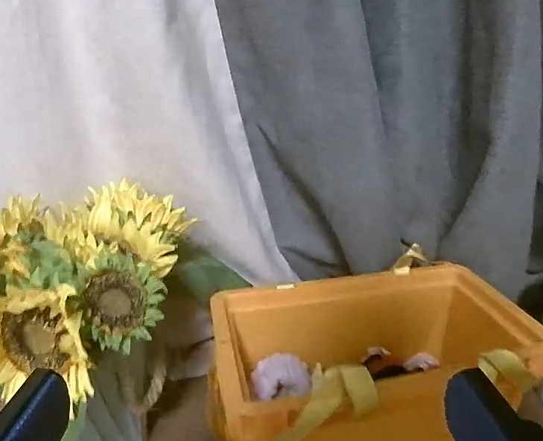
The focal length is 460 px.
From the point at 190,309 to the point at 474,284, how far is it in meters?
0.318

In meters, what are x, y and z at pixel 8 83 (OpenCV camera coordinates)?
(-0.262, -0.141, 0.392)

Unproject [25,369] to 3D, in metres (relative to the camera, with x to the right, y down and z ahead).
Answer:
(-0.168, 0.101, 0.270)

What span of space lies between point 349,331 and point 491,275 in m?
0.184

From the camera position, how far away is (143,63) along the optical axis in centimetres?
40.4

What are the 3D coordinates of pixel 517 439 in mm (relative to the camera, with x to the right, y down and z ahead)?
(48, 41, 72)

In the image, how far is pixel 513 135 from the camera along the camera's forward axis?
16.38 inches

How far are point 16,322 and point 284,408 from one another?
0.191m

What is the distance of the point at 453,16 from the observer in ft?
1.445

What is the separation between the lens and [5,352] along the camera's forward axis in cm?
26.3

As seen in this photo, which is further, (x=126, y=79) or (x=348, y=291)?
(x=348, y=291)

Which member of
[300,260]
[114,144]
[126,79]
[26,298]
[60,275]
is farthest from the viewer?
[300,260]

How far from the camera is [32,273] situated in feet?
0.903

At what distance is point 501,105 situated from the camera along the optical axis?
40.9 cm

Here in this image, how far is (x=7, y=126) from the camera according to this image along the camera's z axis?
1.317 ft

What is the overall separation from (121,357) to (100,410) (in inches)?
2.30

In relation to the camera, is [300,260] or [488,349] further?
[300,260]

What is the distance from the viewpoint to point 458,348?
48.1 centimetres

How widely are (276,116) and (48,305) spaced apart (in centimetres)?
31.2

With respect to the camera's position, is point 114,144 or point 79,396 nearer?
point 79,396

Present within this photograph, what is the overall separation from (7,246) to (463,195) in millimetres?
456

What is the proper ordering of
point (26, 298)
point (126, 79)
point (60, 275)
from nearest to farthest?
1. point (26, 298)
2. point (60, 275)
3. point (126, 79)

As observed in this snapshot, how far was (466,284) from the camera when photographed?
47.4 cm
